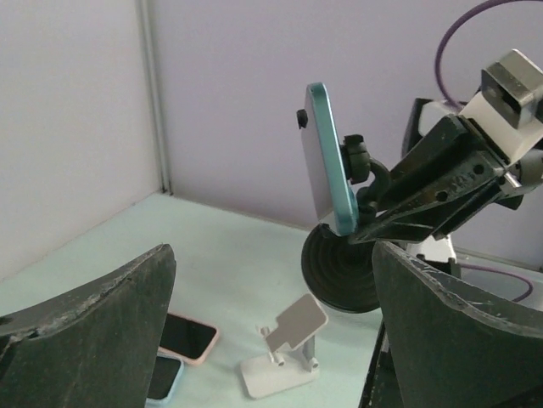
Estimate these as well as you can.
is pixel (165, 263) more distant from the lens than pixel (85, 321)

Yes.

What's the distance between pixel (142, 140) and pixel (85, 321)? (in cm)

Approx. 102.2 cm.

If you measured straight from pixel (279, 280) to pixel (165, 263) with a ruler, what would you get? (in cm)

Approx. 62.4 cm.

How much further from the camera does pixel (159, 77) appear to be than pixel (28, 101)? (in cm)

Approx. 28.7 cm.

